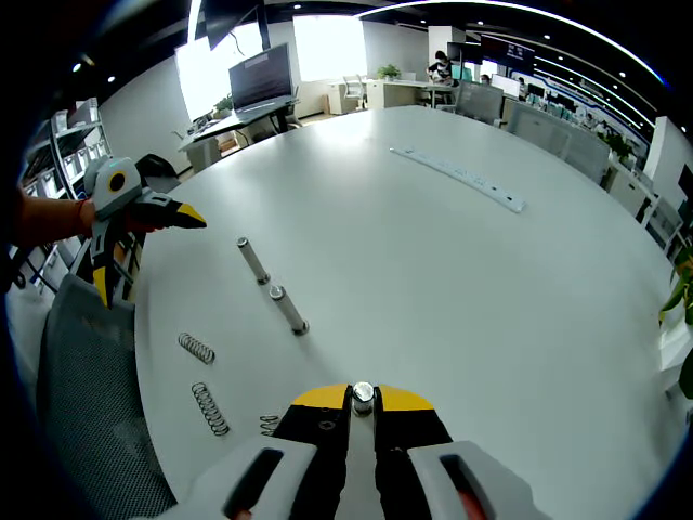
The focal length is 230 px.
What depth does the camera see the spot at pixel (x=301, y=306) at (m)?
Roughly 0.22 metres
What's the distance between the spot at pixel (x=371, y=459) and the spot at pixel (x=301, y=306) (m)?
Roughly 0.15 metres
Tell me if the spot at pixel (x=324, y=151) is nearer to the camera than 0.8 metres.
Yes
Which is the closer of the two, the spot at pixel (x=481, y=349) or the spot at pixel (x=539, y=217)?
The spot at pixel (x=481, y=349)
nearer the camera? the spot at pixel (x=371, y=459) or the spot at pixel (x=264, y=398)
The spot at pixel (x=371, y=459)
